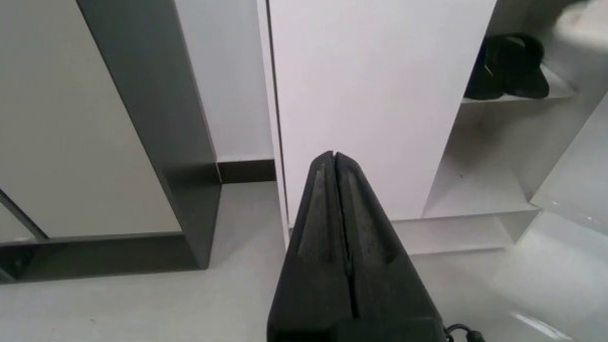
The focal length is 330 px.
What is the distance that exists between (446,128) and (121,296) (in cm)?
73.3

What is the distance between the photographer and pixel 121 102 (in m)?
0.452

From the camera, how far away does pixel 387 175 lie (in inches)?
22.48

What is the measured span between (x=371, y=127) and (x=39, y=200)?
572mm

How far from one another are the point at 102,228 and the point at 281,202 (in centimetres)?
34.9

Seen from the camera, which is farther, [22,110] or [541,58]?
[541,58]

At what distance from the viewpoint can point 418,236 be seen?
0.775 m

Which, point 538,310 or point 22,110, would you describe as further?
point 538,310

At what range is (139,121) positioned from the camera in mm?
480

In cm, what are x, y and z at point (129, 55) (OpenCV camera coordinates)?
(-24.4, -16.0, 46.1)

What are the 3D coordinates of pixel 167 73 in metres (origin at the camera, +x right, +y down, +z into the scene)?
(-0.246, -0.174, 0.594)

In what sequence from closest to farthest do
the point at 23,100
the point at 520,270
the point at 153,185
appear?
the point at 23,100 → the point at 153,185 → the point at 520,270

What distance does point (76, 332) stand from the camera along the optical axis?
0.658 meters

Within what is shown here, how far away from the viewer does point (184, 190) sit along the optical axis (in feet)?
2.114

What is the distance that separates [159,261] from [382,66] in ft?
2.005

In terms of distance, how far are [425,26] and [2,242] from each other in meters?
0.823

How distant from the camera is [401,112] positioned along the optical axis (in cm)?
48.6

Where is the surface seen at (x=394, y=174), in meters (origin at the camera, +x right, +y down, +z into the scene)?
(0.157, 0.007, 0.572)

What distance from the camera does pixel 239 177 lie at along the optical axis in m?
0.941

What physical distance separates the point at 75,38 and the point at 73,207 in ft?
1.057

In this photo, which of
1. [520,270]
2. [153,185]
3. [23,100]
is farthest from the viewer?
[520,270]

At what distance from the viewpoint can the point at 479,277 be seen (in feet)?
2.419
